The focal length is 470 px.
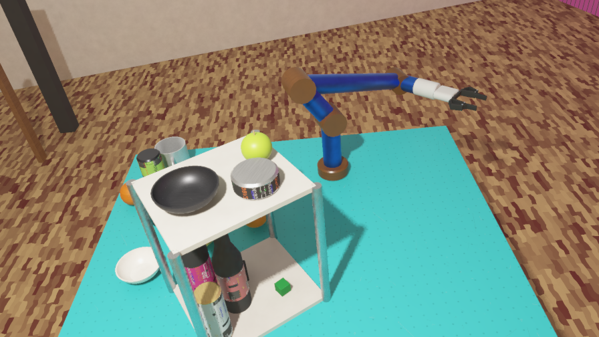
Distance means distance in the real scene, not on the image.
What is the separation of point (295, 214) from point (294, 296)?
10.66 inches

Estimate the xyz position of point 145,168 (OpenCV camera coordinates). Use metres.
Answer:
(-0.425, -0.001, 1.309)

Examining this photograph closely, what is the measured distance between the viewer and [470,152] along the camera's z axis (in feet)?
8.686

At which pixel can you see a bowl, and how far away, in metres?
(137, 265), 1.148 metres

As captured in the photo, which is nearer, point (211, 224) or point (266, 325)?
point (211, 224)

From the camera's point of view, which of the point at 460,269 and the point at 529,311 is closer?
the point at 529,311

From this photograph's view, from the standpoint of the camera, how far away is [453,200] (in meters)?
1.236

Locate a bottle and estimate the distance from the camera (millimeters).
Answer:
(230, 275), 932 millimeters

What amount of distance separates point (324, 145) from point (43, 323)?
1.495 m

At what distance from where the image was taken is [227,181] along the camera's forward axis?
2.854ft

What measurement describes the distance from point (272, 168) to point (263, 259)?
1.185ft

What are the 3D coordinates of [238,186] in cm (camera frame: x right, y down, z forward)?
(-10.3, 3.1, 80.8)

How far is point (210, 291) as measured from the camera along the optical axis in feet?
2.911

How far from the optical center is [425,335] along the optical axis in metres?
0.934

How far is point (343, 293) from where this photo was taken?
103.1cm

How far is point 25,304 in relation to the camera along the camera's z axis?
6.766 ft

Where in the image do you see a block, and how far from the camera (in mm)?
[282, 287], 1017 mm

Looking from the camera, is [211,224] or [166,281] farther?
[166,281]

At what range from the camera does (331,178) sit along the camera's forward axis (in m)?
1.337

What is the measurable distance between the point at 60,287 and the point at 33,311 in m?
0.139
